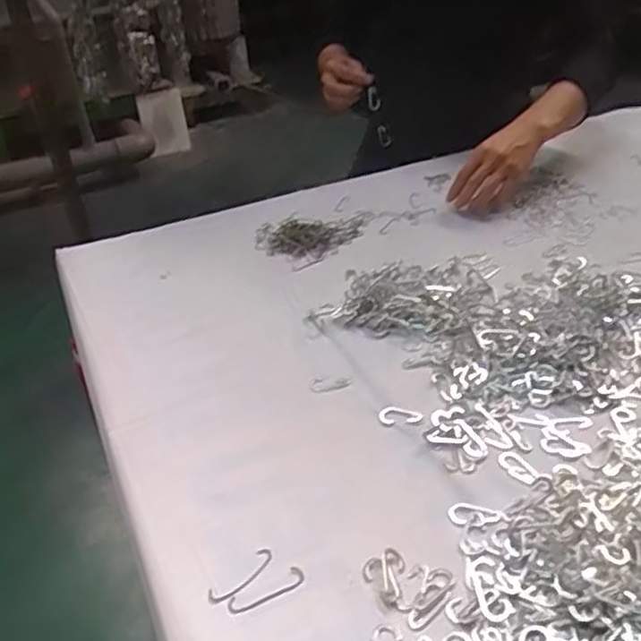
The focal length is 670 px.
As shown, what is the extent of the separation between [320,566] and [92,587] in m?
1.149

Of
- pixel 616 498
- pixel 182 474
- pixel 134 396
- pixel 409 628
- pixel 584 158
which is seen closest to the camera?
pixel 409 628

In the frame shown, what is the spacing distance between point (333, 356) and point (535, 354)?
19.5 cm

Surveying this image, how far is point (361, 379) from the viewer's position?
2.126 feet

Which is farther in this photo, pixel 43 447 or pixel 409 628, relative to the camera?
pixel 43 447

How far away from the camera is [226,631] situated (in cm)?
43.7

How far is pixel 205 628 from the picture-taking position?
1.446 ft

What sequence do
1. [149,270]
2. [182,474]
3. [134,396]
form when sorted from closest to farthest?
[182,474] < [134,396] < [149,270]

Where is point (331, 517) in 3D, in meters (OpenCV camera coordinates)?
(0.008, 0.147, 0.503)

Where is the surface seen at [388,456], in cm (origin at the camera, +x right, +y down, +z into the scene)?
(5.6, 11.2, 55.5)

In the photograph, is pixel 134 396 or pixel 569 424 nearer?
pixel 569 424

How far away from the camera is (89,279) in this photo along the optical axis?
33.48 inches

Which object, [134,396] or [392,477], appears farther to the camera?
[134,396]

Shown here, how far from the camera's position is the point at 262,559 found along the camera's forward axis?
477 millimetres

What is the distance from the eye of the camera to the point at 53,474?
66.12 inches

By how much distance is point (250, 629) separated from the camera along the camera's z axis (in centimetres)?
43.7

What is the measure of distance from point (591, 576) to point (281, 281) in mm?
491

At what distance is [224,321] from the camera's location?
0.730 metres

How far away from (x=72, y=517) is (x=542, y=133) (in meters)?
1.341

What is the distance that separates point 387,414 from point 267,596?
0.641 feet

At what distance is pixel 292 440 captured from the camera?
57.6 centimetres

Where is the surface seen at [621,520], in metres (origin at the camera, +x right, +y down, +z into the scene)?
(0.208, 0.138, 0.465)

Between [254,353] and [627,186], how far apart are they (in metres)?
0.643
